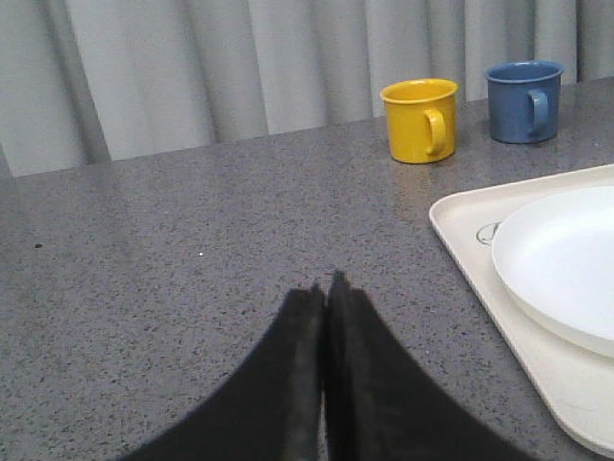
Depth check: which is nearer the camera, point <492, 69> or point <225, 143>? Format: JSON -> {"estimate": "point <492, 69>"}
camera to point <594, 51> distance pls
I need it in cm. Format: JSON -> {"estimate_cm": 74.8}
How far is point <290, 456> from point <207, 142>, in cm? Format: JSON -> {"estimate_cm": 71.1}
